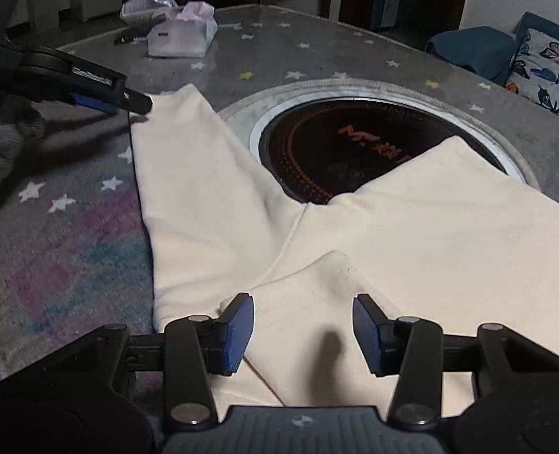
Can you measure the point at column 330, row 163 to the point at column 187, row 349, in m? Digits only.
0.260
Is it the case that the point at column 187, row 349 is closer to the camera than the point at column 527, row 167? Yes or no?
yes
Along the viewing direction, how far away is the point at column 330, row 163, in m? Digits only.
0.320
Depth comparison between the point at column 378, row 207 and the point at column 353, row 156: which is farther?
point at column 353, row 156
camera to the point at column 3, row 324 distance pls
Answer in m. Digits only.
0.181
